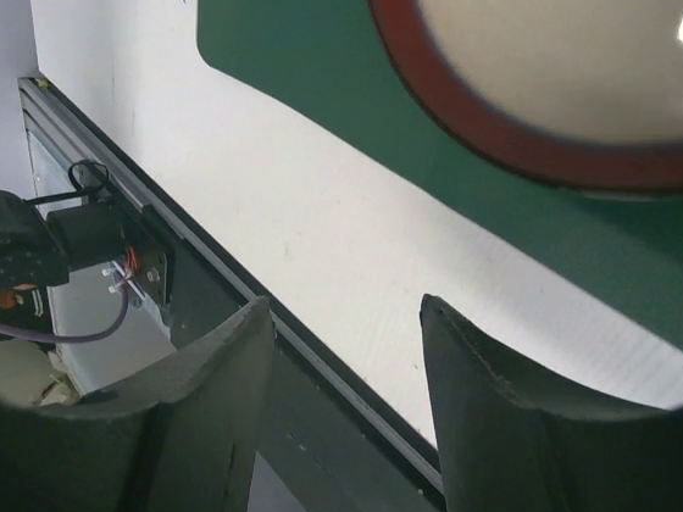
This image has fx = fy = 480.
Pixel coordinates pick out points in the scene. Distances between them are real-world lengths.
[INFO] the point at (482, 49) to the point at (449, 7) straight line: 2.2 centimeters.
[INFO] the point at (83, 121) depth: 52.7 centimeters.
[INFO] the point at (449, 7) depth: 17.9 centimeters.
